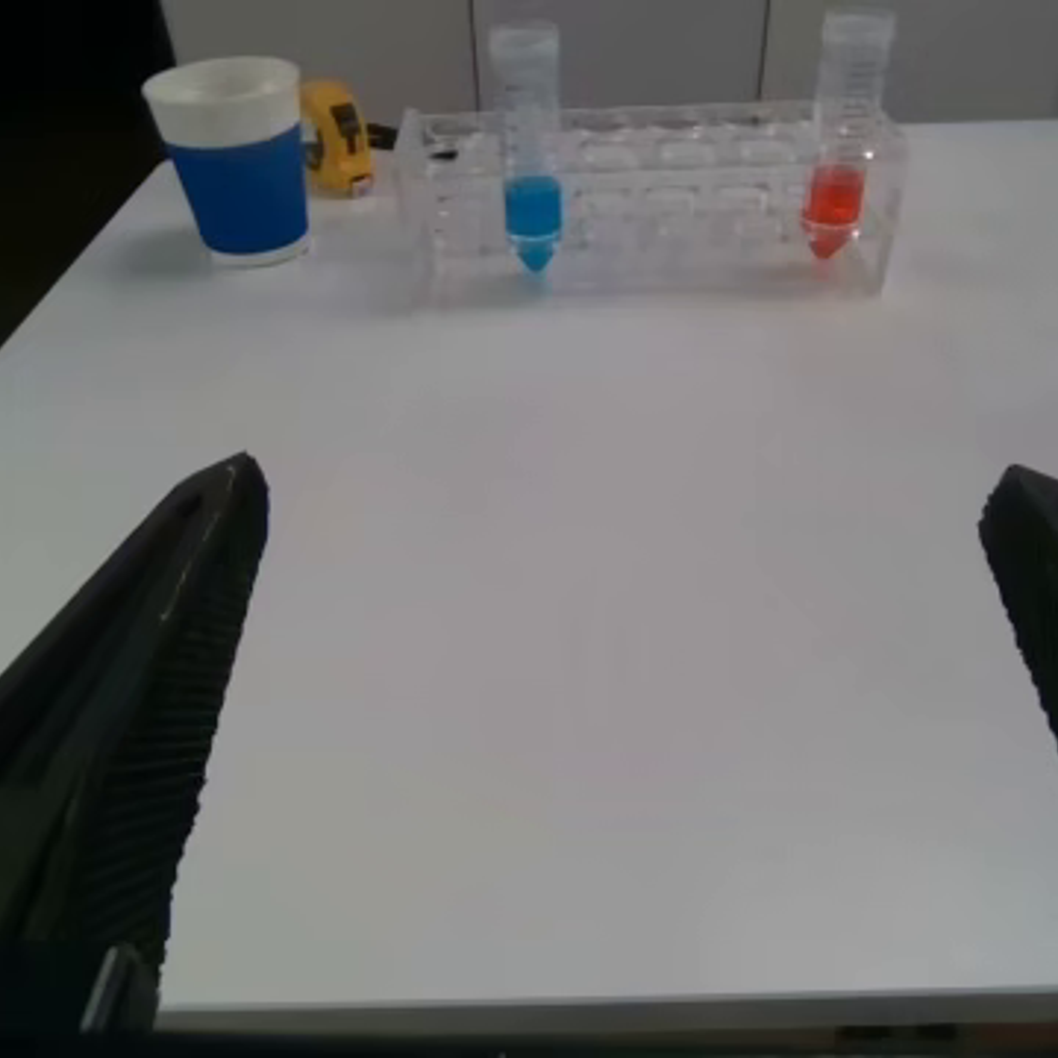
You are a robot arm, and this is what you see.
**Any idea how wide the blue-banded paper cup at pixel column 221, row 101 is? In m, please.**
0.063 metres

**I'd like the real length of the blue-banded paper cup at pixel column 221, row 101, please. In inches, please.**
4.2 inches

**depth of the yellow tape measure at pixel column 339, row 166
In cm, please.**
58.3 centimetres

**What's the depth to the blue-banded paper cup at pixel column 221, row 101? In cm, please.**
45.6 centimetres

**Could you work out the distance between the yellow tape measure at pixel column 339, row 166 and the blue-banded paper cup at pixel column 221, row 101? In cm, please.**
13.1 centimetres

